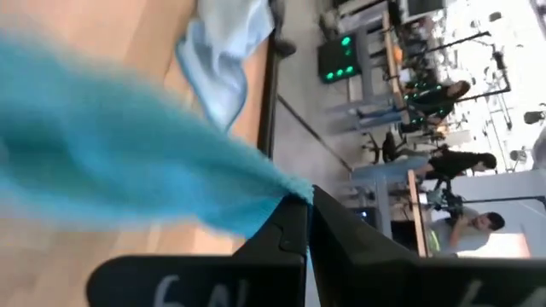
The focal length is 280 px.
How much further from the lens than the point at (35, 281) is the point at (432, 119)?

3.26 m

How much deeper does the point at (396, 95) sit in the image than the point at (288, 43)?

2.42 m

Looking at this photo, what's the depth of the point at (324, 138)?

3.13 m

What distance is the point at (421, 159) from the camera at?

3.09 m

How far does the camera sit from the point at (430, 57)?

3.35 m

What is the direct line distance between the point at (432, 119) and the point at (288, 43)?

3.49 m

